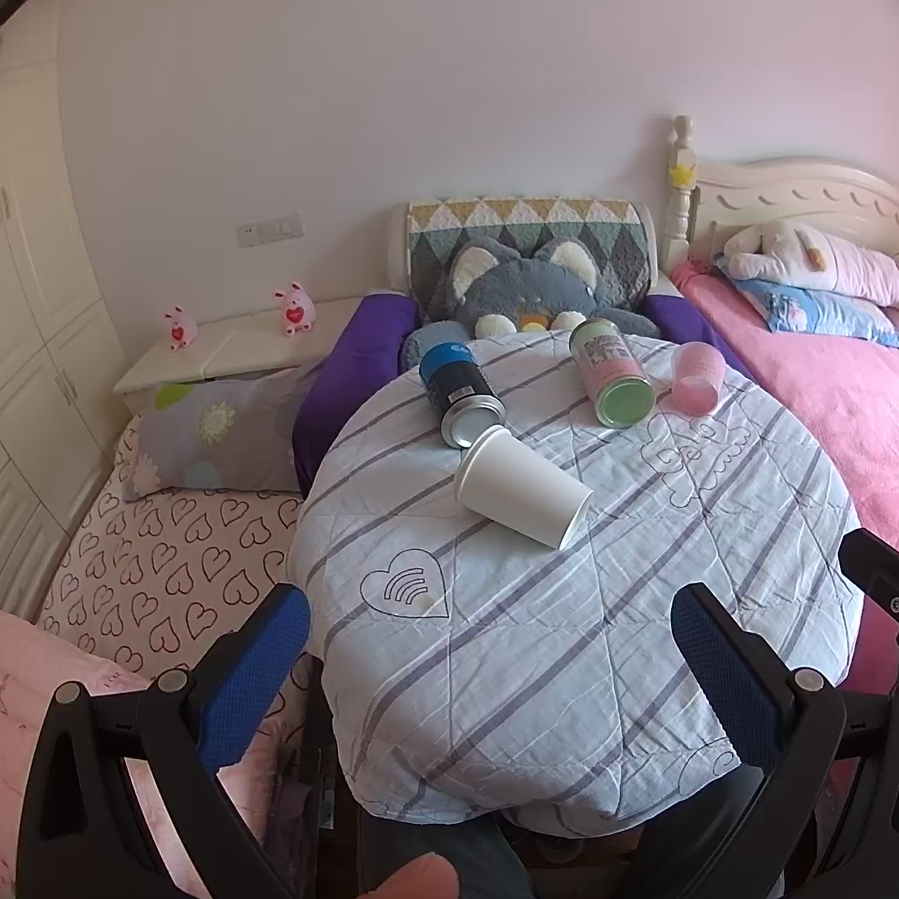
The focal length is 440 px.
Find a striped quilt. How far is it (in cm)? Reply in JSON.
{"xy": [495, 671], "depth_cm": 26.2}
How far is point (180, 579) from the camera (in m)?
0.790
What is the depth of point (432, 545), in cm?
33.8
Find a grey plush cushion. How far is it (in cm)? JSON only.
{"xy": [226, 431], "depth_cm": 95.7}
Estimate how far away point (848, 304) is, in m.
0.937
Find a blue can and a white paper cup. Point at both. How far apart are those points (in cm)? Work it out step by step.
Blue can: pixel (459, 392), depth: about 39.6 cm
White paper cup: pixel (503, 478), depth: about 31.8 cm
Difference across the image: about 8.4 cm
Depth difference = 39.6 - 31.8 = 7.8 cm
Distance = sqrt(difference across the image^2 + depth difference^2) = sqrt(8.4^2 + 7.8^2) = 11.5 cm
